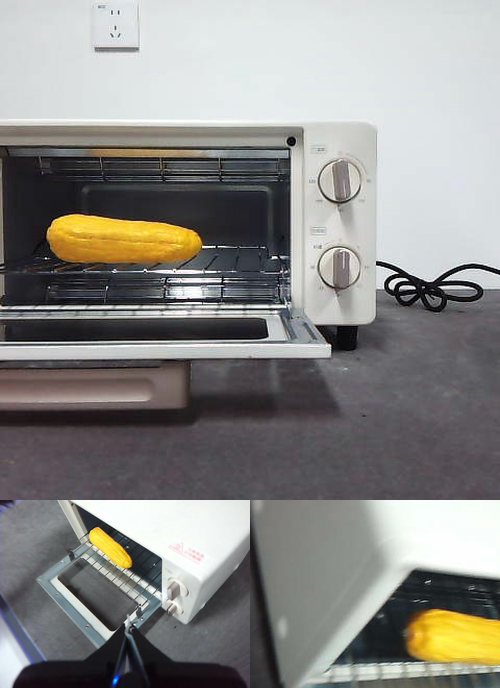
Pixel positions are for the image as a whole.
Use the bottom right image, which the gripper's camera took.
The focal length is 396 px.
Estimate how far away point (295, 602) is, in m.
0.26
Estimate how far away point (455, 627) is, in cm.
28.1
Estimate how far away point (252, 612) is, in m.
0.35
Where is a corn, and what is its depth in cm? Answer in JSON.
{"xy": [467, 638], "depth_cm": 28.7}
